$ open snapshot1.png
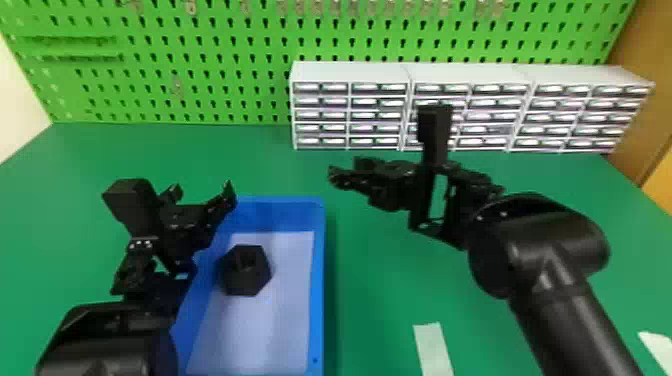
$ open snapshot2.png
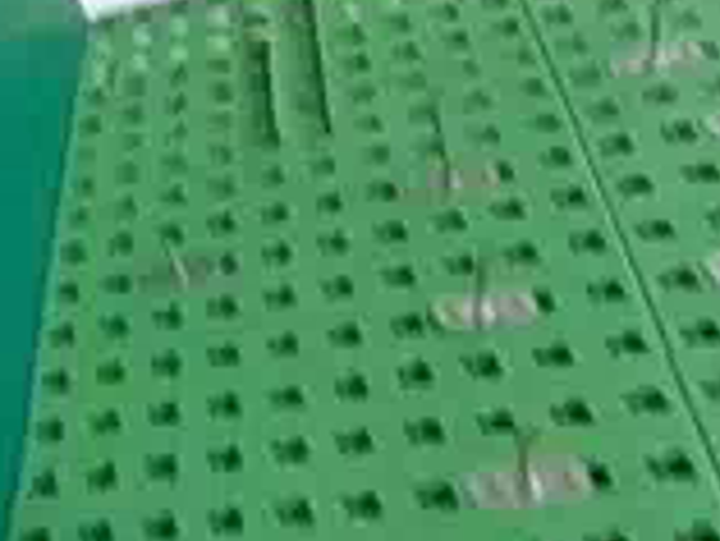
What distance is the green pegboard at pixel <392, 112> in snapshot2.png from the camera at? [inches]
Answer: Roughly 38.7 inches.
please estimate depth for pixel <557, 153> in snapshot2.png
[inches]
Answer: The camera is 35.8 inches from pixel <557, 153> in snapshot2.png.
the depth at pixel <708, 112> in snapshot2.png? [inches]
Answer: The depth is 35.9 inches.
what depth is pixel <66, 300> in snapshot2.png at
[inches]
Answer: It's roughly 35.3 inches from the lens.
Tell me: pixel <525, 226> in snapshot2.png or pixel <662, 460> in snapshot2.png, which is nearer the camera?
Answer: Pixel <662, 460> in snapshot2.png is in front.
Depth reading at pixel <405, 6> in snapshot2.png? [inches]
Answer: It's about 43.1 inches away.
